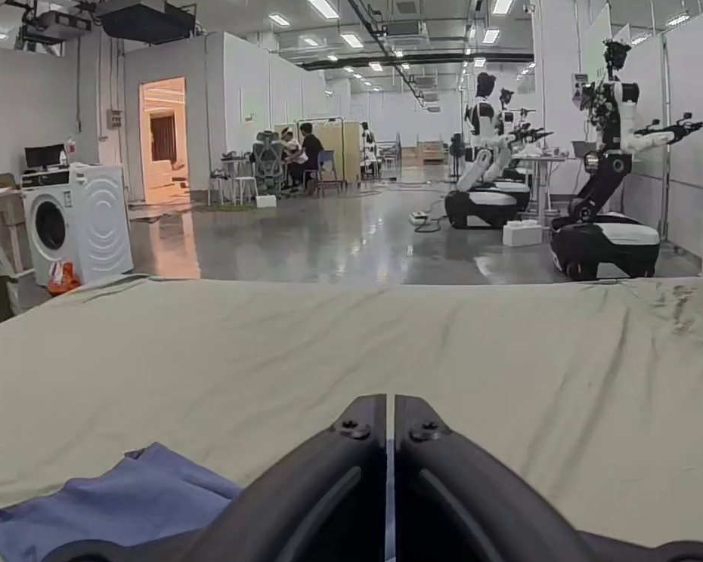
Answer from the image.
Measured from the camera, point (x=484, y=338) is 3 feet away.
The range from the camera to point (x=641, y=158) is 11 feet.
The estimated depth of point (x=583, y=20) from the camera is 16 feet.
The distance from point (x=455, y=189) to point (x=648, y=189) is 6 feet.
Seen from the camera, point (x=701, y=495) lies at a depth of 1 foot.
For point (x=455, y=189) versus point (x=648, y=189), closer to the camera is point (x=648, y=189).
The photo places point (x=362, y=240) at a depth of 13 feet.
